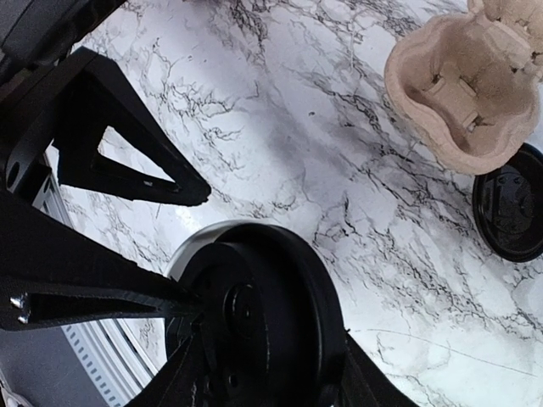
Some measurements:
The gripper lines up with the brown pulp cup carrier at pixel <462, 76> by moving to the right.
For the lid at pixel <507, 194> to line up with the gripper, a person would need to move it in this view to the left.
